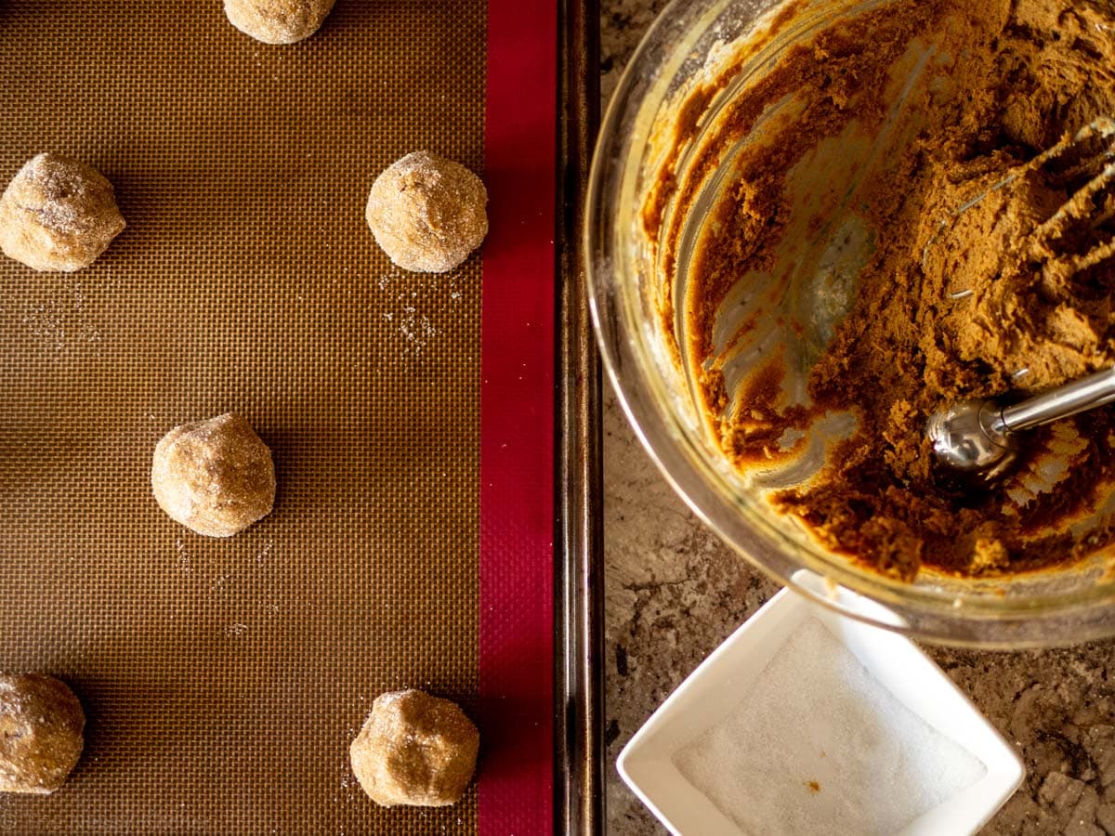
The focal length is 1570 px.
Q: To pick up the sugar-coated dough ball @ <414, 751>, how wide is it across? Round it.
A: Around 4 centimetres, I'd say.
